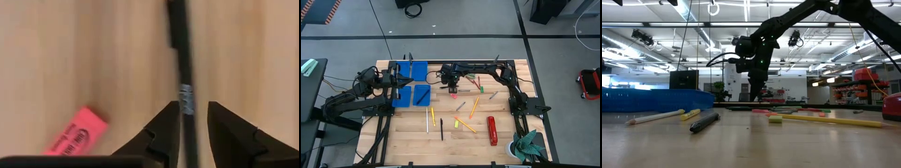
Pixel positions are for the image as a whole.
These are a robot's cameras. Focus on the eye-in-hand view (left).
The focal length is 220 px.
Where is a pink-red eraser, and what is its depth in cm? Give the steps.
Pixel: (76, 140)
Opposite edges: (65, 128), (89, 148)
Apparent size = √((89 − 65)² + (148 − 128)²) = 31 px
Real size ≈ 1.9 cm
Depth = focal length × real size ÷ apparent size = 220 × 1.9 ÷ 31 = 13.5 cm
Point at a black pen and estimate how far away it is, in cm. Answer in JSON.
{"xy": [182, 67], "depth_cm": 13.3}
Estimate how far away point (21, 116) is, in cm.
13.8
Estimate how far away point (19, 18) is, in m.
0.13
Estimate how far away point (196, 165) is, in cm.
13.8
